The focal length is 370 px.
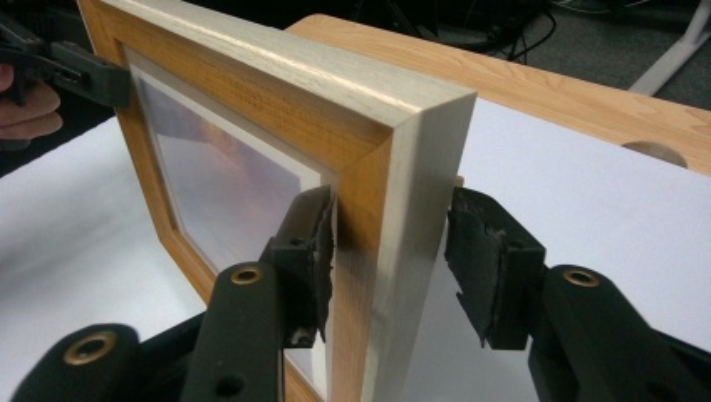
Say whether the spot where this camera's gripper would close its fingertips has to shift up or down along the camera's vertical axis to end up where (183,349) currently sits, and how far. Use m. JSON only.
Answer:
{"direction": "down", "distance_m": 0.019}

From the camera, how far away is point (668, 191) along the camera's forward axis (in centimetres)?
25.4

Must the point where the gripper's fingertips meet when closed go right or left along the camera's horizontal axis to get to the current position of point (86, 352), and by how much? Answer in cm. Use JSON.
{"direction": "left", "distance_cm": 4.8}

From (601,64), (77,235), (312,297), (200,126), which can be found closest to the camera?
(312,297)

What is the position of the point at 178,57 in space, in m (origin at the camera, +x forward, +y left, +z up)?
(0.162, 0.079, 0.064)

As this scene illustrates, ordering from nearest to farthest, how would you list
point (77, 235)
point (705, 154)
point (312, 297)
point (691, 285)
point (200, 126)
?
point (312, 297), point (200, 126), point (691, 285), point (705, 154), point (77, 235)

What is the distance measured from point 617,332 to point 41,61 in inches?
10.39

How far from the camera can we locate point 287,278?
0.229ft

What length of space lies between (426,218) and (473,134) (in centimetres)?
26.8

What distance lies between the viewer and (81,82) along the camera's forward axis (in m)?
0.195

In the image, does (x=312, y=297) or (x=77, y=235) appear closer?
(x=312, y=297)

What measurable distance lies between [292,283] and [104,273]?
32.4 cm

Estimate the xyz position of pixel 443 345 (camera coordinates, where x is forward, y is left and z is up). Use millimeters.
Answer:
(218, -53, -87)

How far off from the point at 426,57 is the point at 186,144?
0.364 meters

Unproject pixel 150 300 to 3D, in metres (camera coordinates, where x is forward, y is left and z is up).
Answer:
(0.287, 0.162, -0.079)

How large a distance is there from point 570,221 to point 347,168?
22.7 cm

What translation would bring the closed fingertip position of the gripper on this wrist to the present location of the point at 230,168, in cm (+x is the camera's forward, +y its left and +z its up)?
(5.6, 6.6, 2.1)

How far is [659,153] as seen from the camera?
300 millimetres

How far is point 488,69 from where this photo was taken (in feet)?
1.398

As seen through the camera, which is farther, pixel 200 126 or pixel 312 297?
pixel 200 126

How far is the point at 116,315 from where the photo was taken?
0.932ft

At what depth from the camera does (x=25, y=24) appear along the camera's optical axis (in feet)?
0.739

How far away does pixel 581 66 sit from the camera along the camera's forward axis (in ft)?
4.414

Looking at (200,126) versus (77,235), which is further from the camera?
(77,235)

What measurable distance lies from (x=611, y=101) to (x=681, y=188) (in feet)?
0.433

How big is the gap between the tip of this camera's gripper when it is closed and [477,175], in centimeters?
21.0

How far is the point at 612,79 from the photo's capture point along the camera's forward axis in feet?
4.137
